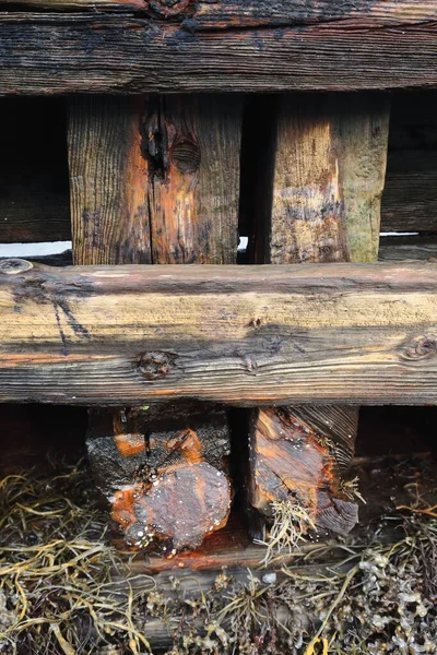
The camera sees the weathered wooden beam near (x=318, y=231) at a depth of 1.67 meters.
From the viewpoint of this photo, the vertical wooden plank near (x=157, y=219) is 1.65 meters away.
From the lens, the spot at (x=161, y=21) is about 1.45 meters away.
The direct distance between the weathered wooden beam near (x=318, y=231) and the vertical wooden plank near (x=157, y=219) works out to 0.29 meters.
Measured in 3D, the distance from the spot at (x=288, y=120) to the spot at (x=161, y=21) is 0.29 meters.
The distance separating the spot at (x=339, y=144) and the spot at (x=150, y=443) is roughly 0.66 meters.
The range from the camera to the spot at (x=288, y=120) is 1.60 meters.
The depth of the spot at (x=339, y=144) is 1.63 meters.
